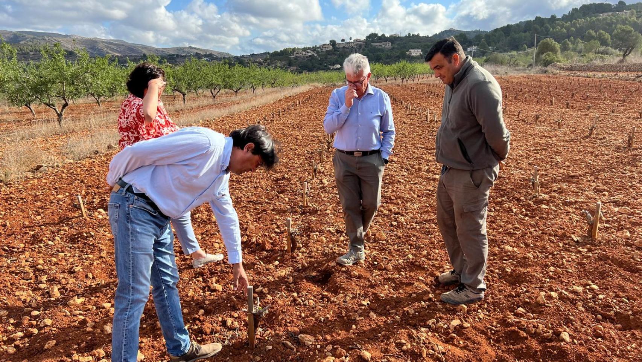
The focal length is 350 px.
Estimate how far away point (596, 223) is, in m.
3.31
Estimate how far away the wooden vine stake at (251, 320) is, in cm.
214.8
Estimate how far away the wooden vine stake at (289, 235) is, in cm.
344.9
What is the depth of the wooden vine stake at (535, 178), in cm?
459.4
